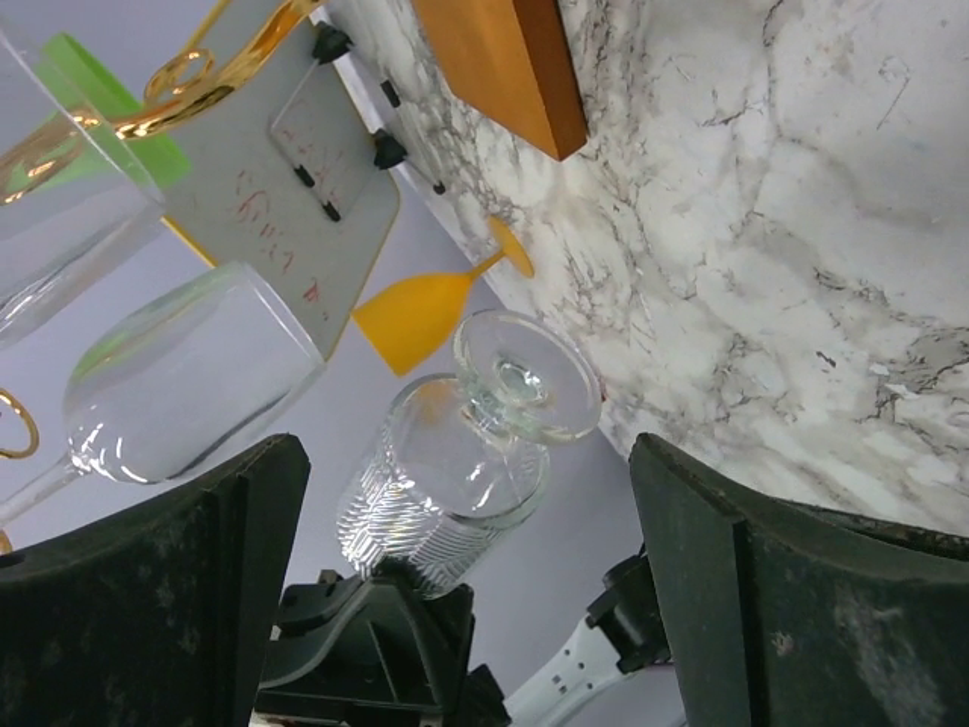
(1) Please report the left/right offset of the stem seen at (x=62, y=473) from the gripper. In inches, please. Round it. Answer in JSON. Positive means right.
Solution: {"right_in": -7}
